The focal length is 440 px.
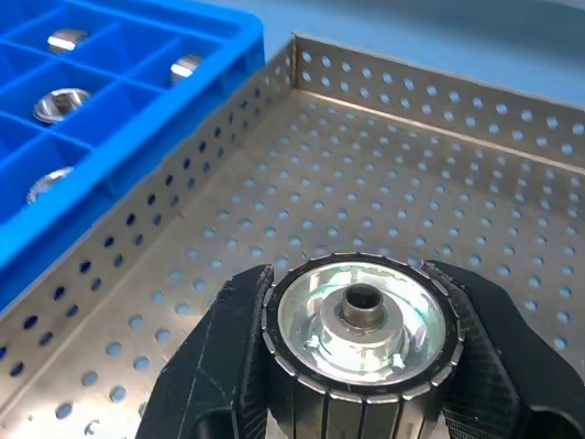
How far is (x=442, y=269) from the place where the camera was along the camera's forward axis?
0.287 feet

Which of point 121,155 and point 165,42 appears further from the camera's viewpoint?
point 165,42

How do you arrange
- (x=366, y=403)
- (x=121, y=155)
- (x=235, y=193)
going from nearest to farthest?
(x=366, y=403)
(x=121, y=155)
(x=235, y=193)

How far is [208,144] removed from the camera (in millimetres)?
266

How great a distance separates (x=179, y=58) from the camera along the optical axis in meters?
0.316

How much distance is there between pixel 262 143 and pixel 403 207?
0.352 feet

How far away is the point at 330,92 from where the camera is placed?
33.8 centimetres

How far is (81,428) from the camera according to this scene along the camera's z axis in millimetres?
186

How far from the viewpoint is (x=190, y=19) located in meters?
0.309

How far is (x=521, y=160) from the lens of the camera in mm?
301

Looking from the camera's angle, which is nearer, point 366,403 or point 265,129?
point 366,403

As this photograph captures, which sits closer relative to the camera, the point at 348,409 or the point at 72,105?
the point at 348,409

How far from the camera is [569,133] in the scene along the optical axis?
281mm

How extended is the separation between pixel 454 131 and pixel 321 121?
0.318 feet

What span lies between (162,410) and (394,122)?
0.301 m

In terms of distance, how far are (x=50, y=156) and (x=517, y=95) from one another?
28.9 cm

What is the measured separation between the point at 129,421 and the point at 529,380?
0.586 feet

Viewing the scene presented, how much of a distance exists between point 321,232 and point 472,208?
0.323 ft

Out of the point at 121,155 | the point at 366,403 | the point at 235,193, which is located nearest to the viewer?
the point at 366,403

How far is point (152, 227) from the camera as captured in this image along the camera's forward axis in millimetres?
242

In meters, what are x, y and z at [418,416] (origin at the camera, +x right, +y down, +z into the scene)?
(0.020, 0.031, 0.068)

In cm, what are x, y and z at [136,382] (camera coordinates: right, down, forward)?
(-7.2, 7.5, 19.9)

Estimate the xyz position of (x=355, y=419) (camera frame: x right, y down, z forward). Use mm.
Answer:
(10, 31, 66)
